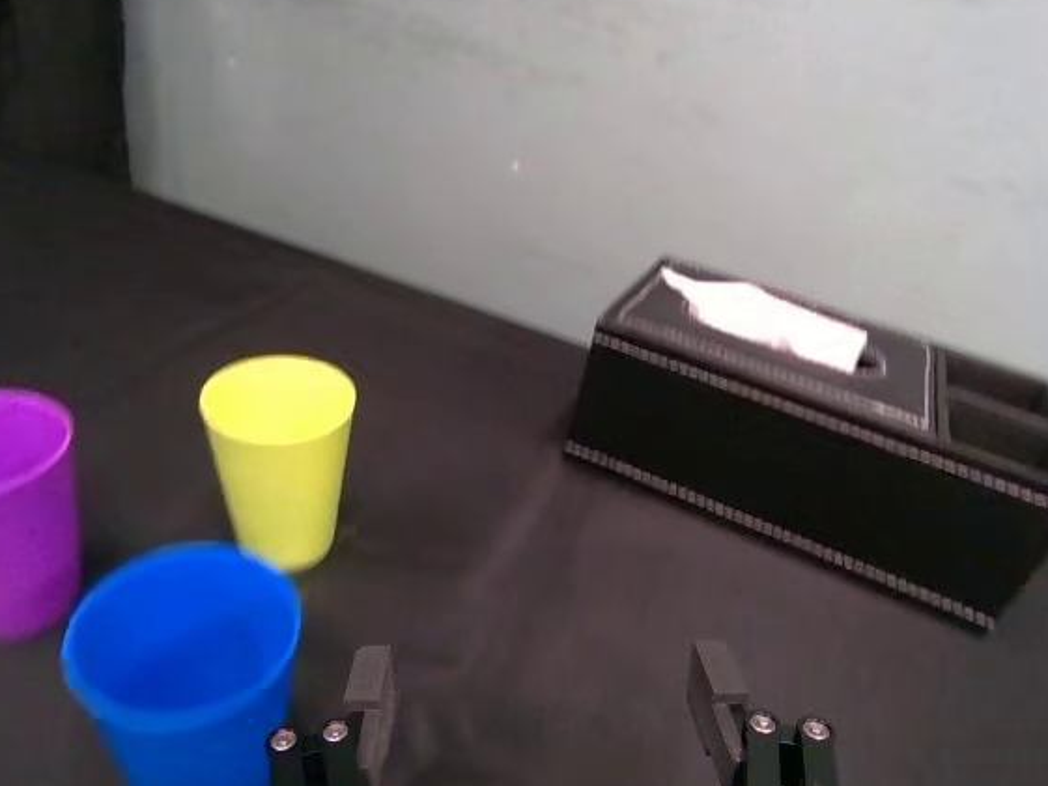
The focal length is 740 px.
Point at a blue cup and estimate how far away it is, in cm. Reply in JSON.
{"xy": [182, 682], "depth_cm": 25.6}
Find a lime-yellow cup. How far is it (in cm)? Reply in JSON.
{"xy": [279, 454], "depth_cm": 29.0}
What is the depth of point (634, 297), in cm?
41.7
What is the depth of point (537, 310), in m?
0.871
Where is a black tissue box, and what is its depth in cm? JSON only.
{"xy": [824, 434], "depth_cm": 35.9}
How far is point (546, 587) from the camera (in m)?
0.357
